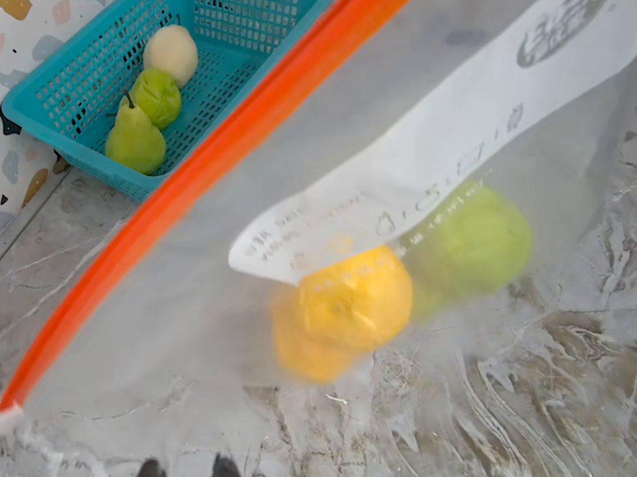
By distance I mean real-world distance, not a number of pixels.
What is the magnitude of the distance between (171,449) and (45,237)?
10.85 inches

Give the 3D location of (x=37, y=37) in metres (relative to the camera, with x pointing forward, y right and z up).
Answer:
(0.463, -0.337, 0.230)

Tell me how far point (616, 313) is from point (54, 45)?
0.645m

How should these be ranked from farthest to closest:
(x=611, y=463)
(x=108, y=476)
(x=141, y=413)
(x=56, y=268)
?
(x=56, y=268) > (x=611, y=463) > (x=141, y=413) > (x=108, y=476)

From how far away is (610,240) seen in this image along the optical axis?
0.517m

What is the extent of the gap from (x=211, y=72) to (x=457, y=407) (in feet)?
1.602

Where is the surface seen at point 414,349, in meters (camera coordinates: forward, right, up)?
(0.436, 0.077, -0.092)

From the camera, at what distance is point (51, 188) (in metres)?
0.512

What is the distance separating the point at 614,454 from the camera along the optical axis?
0.410 metres

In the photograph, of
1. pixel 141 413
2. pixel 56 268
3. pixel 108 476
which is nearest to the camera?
pixel 108 476

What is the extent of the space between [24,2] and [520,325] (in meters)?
0.597

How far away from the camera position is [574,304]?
47.6 cm

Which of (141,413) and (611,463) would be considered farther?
(611,463)

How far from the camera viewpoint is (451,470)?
387 mm

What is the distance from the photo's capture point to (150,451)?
0.360 m

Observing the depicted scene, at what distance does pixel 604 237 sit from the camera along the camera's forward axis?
0.518 m

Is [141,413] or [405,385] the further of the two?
[405,385]

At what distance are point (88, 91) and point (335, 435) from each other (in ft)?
1.582

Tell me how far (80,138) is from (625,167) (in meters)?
0.619

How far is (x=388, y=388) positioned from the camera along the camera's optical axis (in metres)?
0.415

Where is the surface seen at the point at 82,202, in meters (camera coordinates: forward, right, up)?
(0.491, -0.288, 0.042)

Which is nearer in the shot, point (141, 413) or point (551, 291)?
point (141, 413)

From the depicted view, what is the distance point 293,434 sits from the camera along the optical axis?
0.383m
